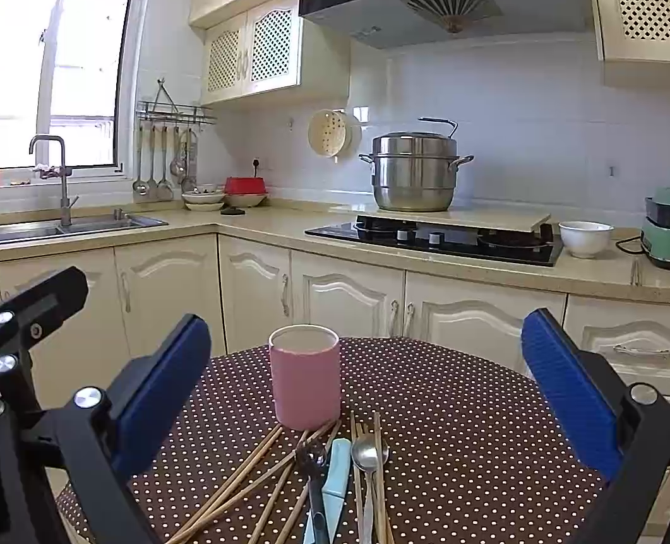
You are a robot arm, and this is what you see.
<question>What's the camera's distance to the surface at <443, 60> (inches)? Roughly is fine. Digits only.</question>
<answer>52</answer>
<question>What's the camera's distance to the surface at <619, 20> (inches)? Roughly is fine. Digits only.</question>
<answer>26</answer>
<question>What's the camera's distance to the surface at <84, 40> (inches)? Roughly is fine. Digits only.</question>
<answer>53</answer>
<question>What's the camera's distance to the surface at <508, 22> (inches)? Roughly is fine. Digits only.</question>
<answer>42</answer>
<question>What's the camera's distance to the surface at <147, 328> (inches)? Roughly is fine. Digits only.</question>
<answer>51</answer>
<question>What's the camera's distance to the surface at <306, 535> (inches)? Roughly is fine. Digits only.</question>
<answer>11</answer>
